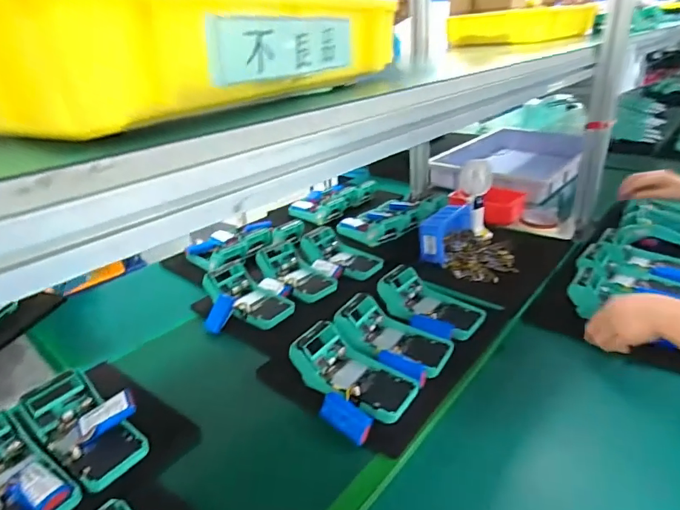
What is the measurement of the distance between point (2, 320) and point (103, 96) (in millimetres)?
636

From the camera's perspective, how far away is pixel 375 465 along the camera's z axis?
0.52m

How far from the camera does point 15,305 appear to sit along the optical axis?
2.333 feet

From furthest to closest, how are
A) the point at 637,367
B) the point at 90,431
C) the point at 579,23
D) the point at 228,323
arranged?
the point at 579,23, the point at 228,323, the point at 637,367, the point at 90,431

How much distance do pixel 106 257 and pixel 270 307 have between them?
1.837 ft

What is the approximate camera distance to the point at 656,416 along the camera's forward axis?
56.3 centimetres

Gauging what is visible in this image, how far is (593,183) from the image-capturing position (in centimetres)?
98.2

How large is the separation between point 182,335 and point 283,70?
0.57m

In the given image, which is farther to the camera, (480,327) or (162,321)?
(162,321)

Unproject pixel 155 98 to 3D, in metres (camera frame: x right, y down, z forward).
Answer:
(-0.110, -0.093, 0.264)

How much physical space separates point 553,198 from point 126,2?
1.34m

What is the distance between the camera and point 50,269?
0.757 feet

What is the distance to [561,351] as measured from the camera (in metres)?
0.69

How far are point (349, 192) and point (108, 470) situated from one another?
35.87 inches

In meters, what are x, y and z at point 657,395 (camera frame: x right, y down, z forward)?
(0.423, 0.187, 0.591)

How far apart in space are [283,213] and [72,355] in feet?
2.31

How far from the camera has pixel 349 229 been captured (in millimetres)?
1046

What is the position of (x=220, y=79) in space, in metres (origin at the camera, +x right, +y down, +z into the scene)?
(-0.083, -0.123, 0.310)

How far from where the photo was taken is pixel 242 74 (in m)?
0.32

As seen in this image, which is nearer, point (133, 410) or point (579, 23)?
point (133, 410)

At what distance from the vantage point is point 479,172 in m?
0.97

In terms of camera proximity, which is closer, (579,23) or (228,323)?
(228,323)

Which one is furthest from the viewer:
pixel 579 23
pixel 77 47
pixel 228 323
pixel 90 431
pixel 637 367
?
pixel 579 23
